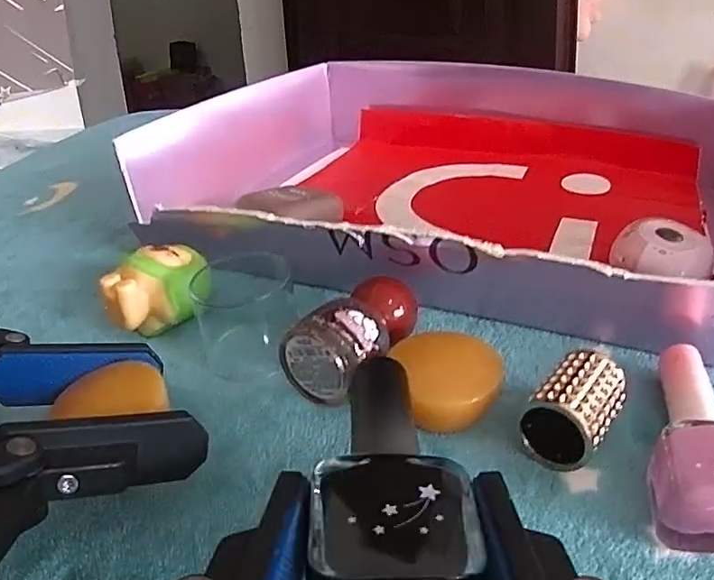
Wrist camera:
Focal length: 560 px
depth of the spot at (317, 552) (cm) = 9.3
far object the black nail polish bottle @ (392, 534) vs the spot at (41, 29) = spot at (41, 29)
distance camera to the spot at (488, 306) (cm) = 20.6
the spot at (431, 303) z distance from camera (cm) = 21.8
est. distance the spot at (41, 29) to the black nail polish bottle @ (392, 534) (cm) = 88.2
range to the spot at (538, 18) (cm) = 87.2
